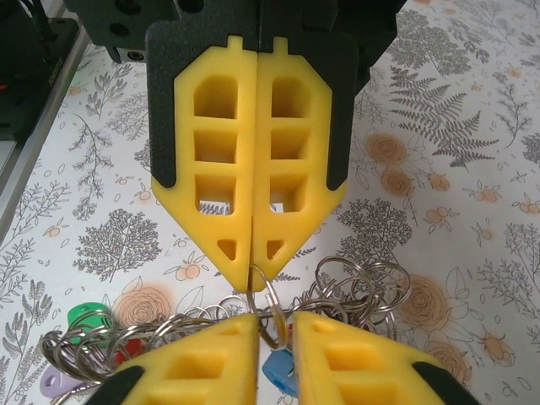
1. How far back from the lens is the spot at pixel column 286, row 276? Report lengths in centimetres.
24.1 centimetres
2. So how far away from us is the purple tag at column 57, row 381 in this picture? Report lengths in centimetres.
19.7 centimetres
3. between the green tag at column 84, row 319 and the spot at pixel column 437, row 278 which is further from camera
the spot at pixel column 437, row 278
